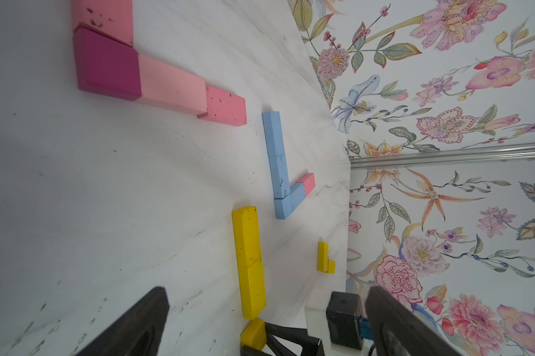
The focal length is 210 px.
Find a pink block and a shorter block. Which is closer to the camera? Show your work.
Pink block: pixel (226, 105), depth: about 21.5 cm
Shorter block: pixel (251, 275), depth: about 24.0 cm
Compare the depths: 21.5 < 24.0
Answer: pink block
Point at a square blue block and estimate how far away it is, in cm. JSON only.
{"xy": [272, 122], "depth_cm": 29.7}
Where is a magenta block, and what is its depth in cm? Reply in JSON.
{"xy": [108, 75], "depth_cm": 12.7}
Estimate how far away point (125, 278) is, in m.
0.145
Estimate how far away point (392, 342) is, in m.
0.082
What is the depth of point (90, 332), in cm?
12.7
